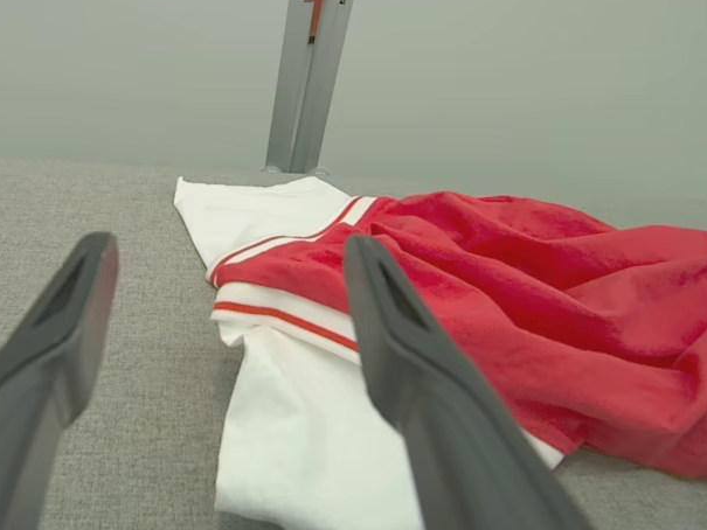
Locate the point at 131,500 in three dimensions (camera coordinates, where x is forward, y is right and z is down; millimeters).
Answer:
(204, -81, 88)

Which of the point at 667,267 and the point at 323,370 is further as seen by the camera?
the point at 667,267

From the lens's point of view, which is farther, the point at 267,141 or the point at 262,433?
the point at 267,141

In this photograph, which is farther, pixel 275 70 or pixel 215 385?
pixel 275 70

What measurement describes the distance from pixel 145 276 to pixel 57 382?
24.7cm

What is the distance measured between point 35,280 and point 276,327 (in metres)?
0.14

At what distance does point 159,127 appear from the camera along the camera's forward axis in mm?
713

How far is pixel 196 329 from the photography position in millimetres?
281

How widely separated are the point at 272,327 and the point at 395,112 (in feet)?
2.02

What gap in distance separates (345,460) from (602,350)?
14.8cm

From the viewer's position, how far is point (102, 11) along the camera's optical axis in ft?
2.02

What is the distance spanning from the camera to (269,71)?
717 millimetres

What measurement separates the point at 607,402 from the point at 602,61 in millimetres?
717

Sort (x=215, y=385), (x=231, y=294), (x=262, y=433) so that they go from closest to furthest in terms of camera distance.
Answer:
1. (x=262, y=433)
2. (x=231, y=294)
3. (x=215, y=385)

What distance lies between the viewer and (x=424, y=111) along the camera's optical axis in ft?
2.67

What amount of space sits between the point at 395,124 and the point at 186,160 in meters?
0.29

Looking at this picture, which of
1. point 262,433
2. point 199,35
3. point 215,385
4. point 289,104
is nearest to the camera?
point 262,433

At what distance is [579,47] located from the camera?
0.82 meters

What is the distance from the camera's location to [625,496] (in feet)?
0.89

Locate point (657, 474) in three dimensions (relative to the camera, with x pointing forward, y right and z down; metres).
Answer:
(0.284, 0.126, 0.089)

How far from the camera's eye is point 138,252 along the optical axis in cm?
32.4

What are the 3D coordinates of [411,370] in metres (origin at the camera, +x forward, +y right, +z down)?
(0.083, 0.007, 0.014)

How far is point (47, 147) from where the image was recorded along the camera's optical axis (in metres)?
0.68
